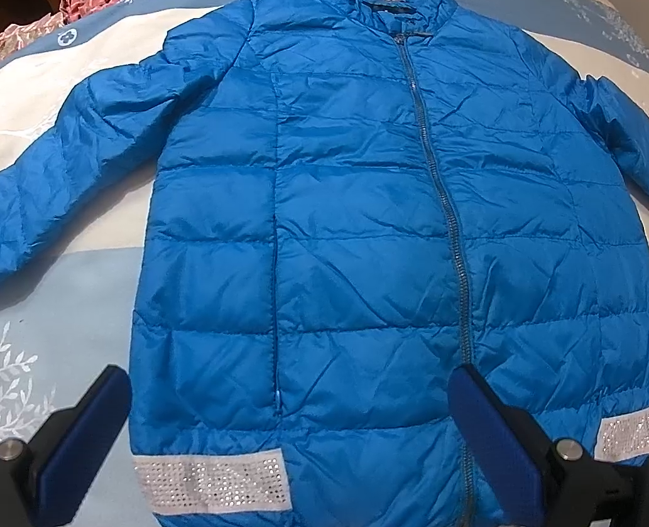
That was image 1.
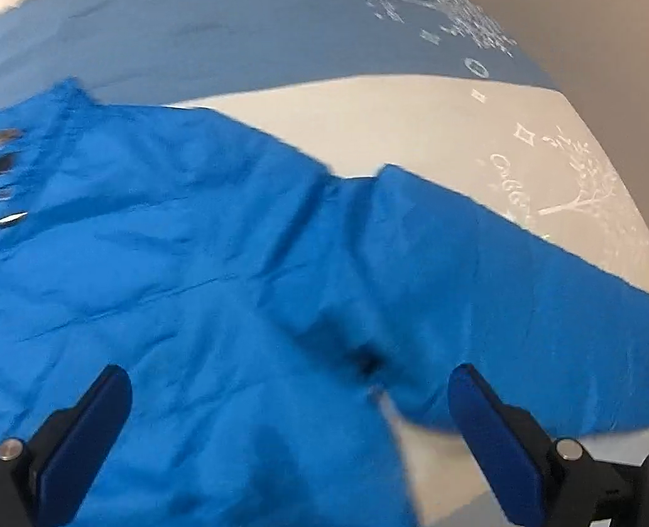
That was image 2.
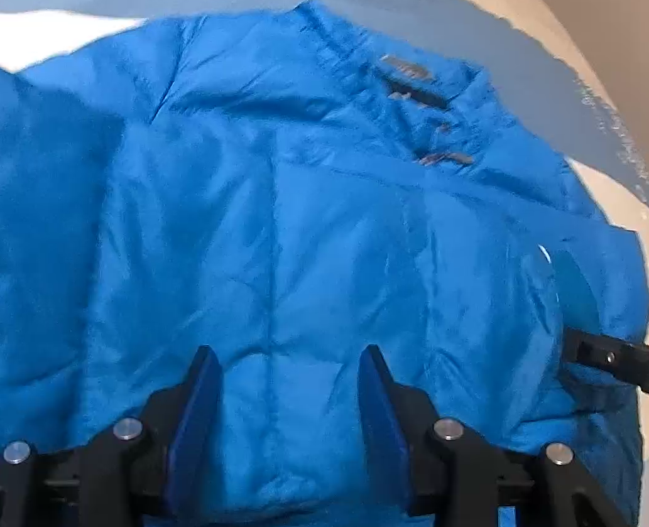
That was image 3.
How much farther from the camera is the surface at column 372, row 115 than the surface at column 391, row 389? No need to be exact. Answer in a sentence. The front-to-back separation from the surface at column 391, row 389 back to the surface at column 372, row 115 is 125mm.
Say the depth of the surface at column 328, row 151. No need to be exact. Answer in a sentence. Relative to the camera, the surface at column 328, row 151 sits at a depth of 197mm.
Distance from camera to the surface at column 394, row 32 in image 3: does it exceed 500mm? nope
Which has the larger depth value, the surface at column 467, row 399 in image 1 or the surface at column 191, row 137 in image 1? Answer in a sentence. Given the surface at column 467, row 399 in image 1 and the surface at column 191, row 137 in image 1, the farther one from the lens is the surface at column 191, row 137 in image 1.
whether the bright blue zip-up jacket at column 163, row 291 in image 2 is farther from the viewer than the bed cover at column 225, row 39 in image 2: nope
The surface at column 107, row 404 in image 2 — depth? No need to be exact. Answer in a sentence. Measured from the camera, the surface at column 107, row 404 in image 2 is 86mm away.
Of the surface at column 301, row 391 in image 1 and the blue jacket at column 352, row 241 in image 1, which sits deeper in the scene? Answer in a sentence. Measured from the camera, the farther of the surface at column 301, row 391 in image 1 and the blue jacket at column 352, row 241 in image 1 is the blue jacket at column 352, row 241 in image 1.
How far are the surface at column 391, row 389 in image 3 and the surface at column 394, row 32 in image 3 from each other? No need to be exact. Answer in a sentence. The distance separating the surface at column 391, row 389 in image 3 and the surface at column 394, row 32 in image 3 is roughly 330mm.
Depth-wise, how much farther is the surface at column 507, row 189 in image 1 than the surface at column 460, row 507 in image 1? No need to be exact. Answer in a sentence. Taking the surface at column 460, row 507 in image 1 as the reference, the surface at column 507, row 189 in image 1 is farther away by 89mm.
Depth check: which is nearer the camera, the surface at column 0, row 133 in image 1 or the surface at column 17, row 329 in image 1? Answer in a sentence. Of the two, the surface at column 0, row 133 in image 1 and the surface at column 17, row 329 in image 1, the one nearest the camera is the surface at column 17, row 329 in image 1.
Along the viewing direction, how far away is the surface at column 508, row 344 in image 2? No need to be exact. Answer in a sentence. The picture puts the surface at column 508, row 344 in image 2 at a depth of 209mm.
